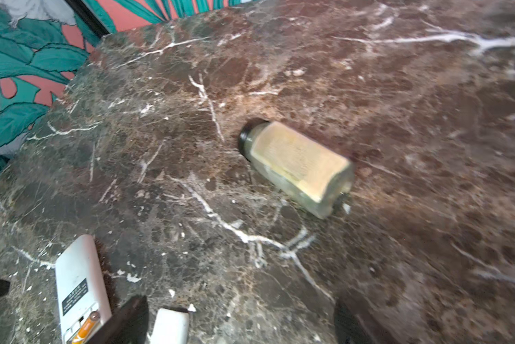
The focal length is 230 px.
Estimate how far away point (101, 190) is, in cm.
35.5
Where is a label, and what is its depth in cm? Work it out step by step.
Location: (80, 290)
Endpoints: (62, 309), (86, 284)
Size in the image = √((86 - 62)² + (309 - 284)²) = 35 px
Physical size ≈ 3.7 cm
Distance = focal length · physical size / size in the image = 230 · 3.7 / 35 = 24.3 cm
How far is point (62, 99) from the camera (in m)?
0.597
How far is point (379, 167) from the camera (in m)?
0.201
